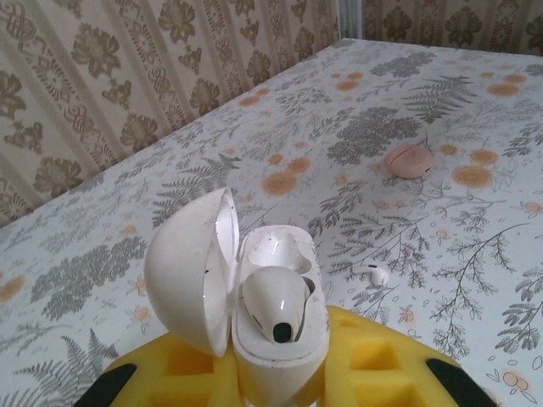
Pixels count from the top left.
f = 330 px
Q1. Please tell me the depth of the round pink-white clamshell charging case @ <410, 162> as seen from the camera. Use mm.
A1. Around 373 millimeters.

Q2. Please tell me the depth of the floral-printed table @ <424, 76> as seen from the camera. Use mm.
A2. Around 562 millimeters.

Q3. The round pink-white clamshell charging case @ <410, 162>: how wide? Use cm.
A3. Around 5.1 centimeters.

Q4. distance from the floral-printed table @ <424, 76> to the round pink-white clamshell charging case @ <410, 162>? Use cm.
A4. Around 27.5 centimeters.

